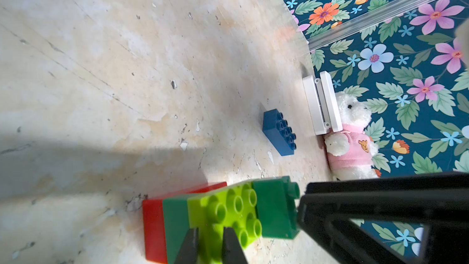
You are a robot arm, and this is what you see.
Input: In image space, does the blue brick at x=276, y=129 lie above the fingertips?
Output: Yes.
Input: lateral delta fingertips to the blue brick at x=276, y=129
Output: Estimate: 7.8 cm to the right.
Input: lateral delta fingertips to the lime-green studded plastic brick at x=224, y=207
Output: Estimate: 0.5 cm to the right.
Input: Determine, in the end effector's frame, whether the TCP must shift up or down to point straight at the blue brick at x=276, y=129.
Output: Move down.
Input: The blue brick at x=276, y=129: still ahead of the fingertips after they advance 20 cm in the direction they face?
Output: no
